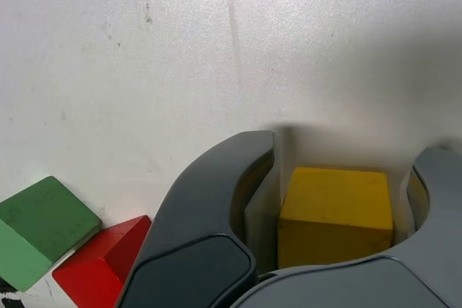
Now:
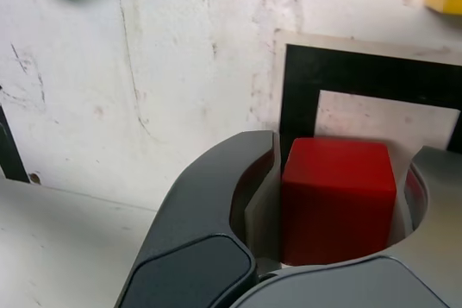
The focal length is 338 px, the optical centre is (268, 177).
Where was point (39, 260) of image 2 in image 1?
out of view
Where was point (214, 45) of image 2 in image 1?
hidden
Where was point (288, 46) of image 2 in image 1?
hidden
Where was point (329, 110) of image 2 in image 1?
hidden
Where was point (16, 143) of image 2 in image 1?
out of view
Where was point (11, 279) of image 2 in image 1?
out of view
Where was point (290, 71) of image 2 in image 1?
hidden
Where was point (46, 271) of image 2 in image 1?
out of view
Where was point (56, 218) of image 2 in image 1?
out of view
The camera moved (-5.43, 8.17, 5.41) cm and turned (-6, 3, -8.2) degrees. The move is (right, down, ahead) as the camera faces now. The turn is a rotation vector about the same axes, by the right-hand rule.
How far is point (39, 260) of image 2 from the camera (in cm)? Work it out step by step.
Same point in image 1: out of view, so can't triangulate
Depth by eye: about 27.5 cm
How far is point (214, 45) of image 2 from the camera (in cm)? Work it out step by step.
Same point in image 1: hidden, so can't triangulate
Depth by eye: about 15.4 cm
